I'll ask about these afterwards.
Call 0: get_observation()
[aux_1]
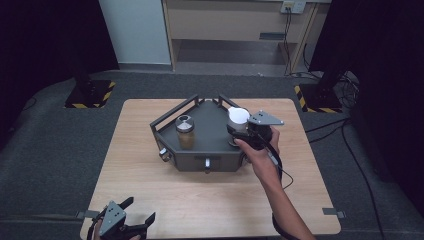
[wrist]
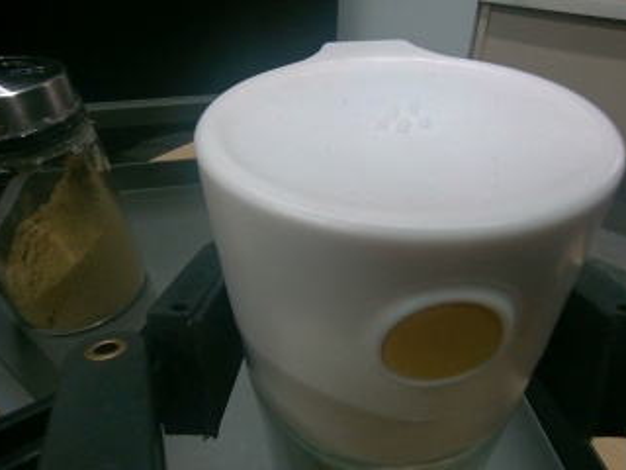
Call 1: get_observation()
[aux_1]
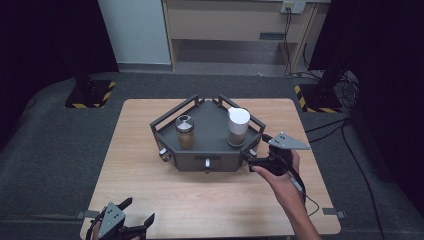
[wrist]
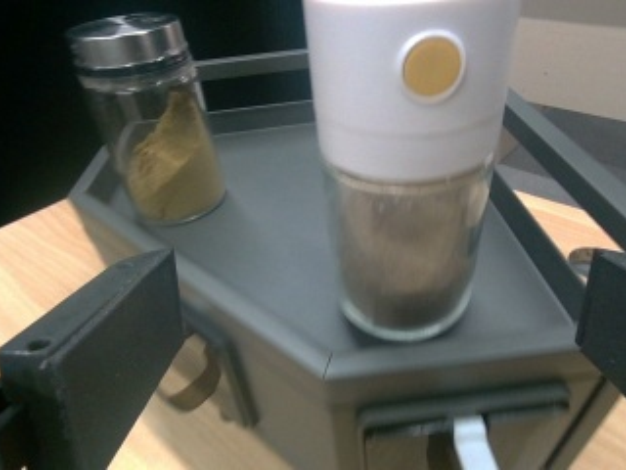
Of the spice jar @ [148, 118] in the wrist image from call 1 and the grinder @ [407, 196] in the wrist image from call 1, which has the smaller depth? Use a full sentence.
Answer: Of the two, the spice jar @ [148, 118] in the wrist image from call 1 and the grinder @ [407, 196] in the wrist image from call 1, the one nearest the camera is the grinder.
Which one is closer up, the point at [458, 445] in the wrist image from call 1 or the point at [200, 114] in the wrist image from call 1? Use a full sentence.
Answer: Comparing the point at [458, 445] in the wrist image from call 1 and the point at [200, 114] in the wrist image from call 1, the smaller distance from the camera belongs to the point at [458, 445] in the wrist image from call 1.
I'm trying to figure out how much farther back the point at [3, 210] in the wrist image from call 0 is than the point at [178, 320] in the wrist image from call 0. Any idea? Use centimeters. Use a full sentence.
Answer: Taking the point at [178, 320] in the wrist image from call 0 as the reference, the point at [3, 210] in the wrist image from call 0 is farther away by 8.3 centimeters.
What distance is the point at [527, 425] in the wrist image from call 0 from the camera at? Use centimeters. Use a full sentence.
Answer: The z-distance from the camera to the point at [527, 425] in the wrist image from call 0 is 14.3 centimeters.
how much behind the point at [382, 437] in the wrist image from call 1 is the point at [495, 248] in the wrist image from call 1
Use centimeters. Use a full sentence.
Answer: The range offset of the point at [495, 248] in the wrist image from call 1 beyond the point at [382, 437] in the wrist image from call 1 is 5.3 centimeters.
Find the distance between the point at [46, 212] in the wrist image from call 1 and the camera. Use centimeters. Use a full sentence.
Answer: The point at [46, 212] in the wrist image from call 1 appears at a camera distance of 50.7 centimeters.
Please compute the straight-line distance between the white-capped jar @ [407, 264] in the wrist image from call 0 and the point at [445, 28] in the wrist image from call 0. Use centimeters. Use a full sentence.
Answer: As the crow flies, the white-capped jar @ [407, 264] in the wrist image from call 0 to the point at [445, 28] in the wrist image from call 0 is 145.5 centimeters.
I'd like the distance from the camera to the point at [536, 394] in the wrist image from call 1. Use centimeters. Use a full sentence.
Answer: The distance between the lens and the point at [536, 394] in the wrist image from call 1 is 14.8 centimeters.
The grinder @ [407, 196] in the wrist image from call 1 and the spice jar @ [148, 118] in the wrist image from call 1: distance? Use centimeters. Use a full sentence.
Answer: Taking depth into account, the grinder @ [407, 196] in the wrist image from call 1 and the spice jar @ [148, 118] in the wrist image from call 1 are 15.2 centimeters apart.
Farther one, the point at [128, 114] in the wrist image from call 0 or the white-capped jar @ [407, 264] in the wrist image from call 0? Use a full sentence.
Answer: Between the white-capped jar @ [407, 264] in the wrist image from call 0 and the point at [128, 114] in the wrist image from call 0, the one that lies farther from the camera is the point at [128, 114] in the wrist image from call 0.
